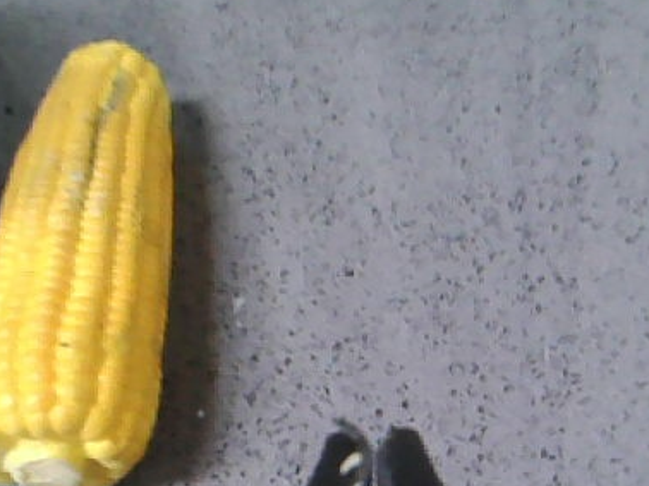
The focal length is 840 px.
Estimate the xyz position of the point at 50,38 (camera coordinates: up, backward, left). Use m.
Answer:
(0.087, -0.370, 0.116)

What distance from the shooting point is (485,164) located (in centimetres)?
27.9

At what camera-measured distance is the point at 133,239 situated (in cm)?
23.2

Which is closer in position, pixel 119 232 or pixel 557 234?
pixel 119 232

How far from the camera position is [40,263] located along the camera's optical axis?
0.712 ft

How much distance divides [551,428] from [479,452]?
2.0cm

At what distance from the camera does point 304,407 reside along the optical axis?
0.23 metres

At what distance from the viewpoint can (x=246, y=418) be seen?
0.764 feet

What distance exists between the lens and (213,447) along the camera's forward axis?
229mm

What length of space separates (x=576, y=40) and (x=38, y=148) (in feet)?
0.63

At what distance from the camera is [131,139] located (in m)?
0.26

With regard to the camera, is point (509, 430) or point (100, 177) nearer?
point (509, 430)

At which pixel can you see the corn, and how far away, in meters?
(71, 270), 0.217 meters

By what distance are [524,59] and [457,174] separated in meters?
0.06

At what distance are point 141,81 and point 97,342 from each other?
0.358 ft

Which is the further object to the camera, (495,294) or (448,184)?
(448,184)

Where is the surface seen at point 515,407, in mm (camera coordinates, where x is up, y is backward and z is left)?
(-44, -220, -51)

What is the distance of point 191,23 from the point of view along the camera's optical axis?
361 millimetres
